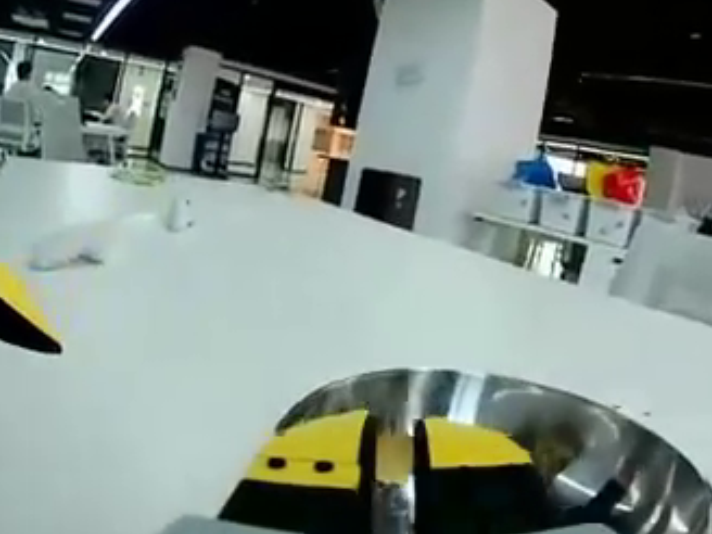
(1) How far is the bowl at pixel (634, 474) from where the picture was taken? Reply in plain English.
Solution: The distance between the lens and the bowl at pixel (634, 474) is 0.17m.
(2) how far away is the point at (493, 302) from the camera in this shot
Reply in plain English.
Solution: The point at (493, 302) is at a depth of 0.77m.
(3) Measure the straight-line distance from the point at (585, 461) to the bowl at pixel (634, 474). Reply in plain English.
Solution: A straight line from the point at (585, 461) to the bowl at pixel (634, 474) would be 0.03m long.
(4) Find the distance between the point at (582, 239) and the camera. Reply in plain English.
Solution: The picture puts the point at (582, 239) at a depth of 2.25m.
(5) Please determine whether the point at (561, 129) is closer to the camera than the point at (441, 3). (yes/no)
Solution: no
